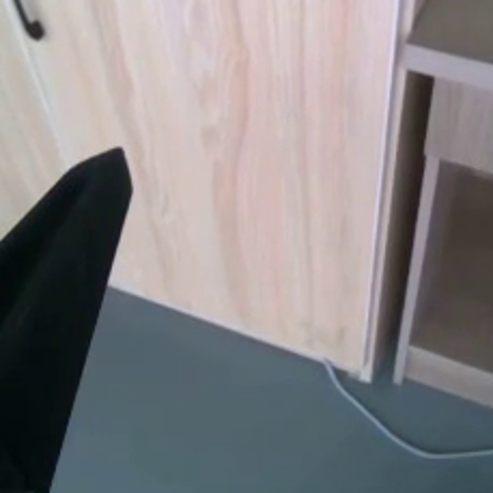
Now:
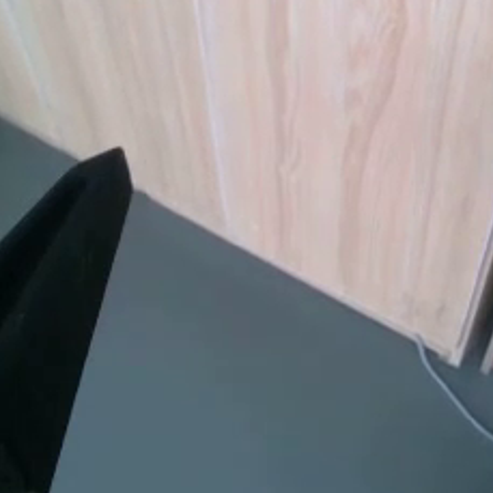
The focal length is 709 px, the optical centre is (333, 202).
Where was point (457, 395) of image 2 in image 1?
[374, 413]
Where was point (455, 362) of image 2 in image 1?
[366, 379]
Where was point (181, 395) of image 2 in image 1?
[84, 463]
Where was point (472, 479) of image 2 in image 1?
out of view
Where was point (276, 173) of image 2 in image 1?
[148, 217]
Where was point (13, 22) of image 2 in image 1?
out of view
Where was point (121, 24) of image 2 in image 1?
out of view
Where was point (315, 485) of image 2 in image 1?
out of view
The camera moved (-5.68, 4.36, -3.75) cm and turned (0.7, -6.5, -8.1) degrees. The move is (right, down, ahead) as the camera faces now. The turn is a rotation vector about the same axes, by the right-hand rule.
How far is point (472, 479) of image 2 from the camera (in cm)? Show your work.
Same point in image 1: out of view, so can't triangulate
Estimated depth ~ 99.3 cm
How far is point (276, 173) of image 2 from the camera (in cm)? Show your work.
Same point in image 1: (148, 217)
Lens distortion: small
With the camera's turn undone = (148, 217) rotated by (-0.7, 6.5, 8.1) degrees = (231, 205)
Shift in x = 231 - 276 = -45 px
Pixels from centre = 231 - 333 = -102 px
Depth = (focal length * move right - pixels from centre * move ahead) / shift = (709 * (-5.68) - (-102) * (-3.75)) / (-45) = (-4027.12 - 382.5) / (-45) = -4409.62 / (-45) = 98.0 cm
